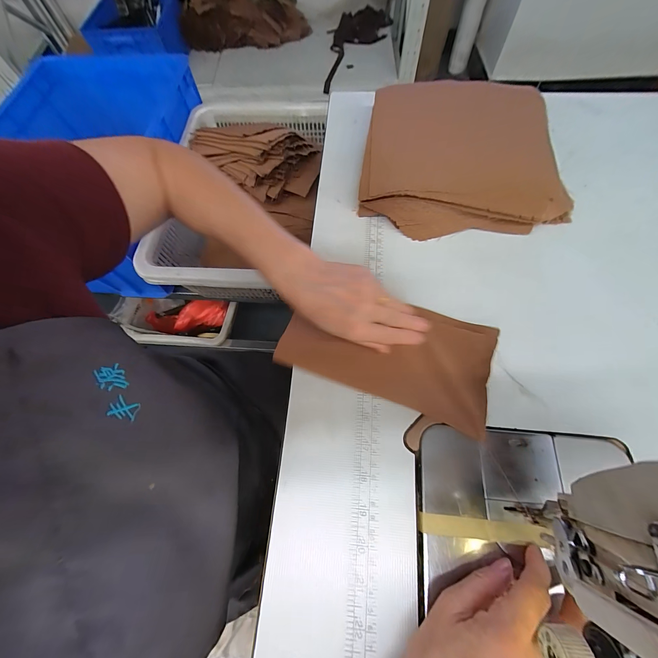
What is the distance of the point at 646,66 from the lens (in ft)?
5.453

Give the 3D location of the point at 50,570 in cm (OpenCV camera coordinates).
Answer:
(-14.3, 12.4, 14.9)

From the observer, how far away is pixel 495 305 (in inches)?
12.35

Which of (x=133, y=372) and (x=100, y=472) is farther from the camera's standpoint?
(x=133, y=372)

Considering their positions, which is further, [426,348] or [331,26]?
[331,26]

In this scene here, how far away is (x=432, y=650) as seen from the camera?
0.187 metres

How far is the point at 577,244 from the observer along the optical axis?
1.144 feet

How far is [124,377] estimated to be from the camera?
19.0cm

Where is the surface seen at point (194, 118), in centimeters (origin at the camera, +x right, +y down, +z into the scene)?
(-30.2, -47.2, 65.1)

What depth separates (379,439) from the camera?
0.870ft

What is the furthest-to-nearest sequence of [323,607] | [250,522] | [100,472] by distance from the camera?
[250,522] > [323,607] > [100,472]

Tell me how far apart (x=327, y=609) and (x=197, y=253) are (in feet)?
1.972

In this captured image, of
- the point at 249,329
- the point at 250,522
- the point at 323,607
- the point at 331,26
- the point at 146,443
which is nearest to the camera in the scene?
the point at 146,443

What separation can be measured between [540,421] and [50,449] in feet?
1.182

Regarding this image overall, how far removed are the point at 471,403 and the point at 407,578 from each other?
15.0 centimetres

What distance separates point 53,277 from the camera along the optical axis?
0.579ft

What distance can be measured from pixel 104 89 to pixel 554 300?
0.989 meters

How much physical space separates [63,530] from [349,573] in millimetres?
193

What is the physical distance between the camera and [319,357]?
29.0 cm

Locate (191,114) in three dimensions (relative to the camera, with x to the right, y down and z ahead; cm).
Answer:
(-30.6, -47.8, 64.5)

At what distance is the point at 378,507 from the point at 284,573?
0.089 meters

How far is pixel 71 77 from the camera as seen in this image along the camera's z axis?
0.666 meters

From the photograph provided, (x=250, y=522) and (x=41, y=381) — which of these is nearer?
(x=41, y=381)
